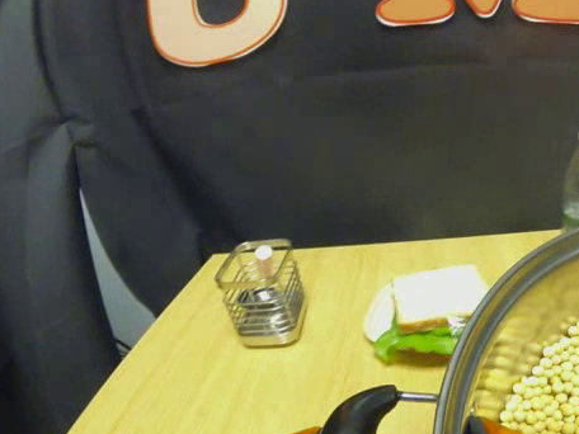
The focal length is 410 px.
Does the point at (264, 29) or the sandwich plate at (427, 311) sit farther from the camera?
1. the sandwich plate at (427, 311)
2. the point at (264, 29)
2.
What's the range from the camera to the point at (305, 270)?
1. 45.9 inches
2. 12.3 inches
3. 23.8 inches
3.
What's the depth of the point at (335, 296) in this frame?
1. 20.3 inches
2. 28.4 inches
1.
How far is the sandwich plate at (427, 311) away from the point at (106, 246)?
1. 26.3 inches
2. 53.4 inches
1.
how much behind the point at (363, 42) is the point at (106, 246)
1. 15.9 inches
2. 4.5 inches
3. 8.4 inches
3.
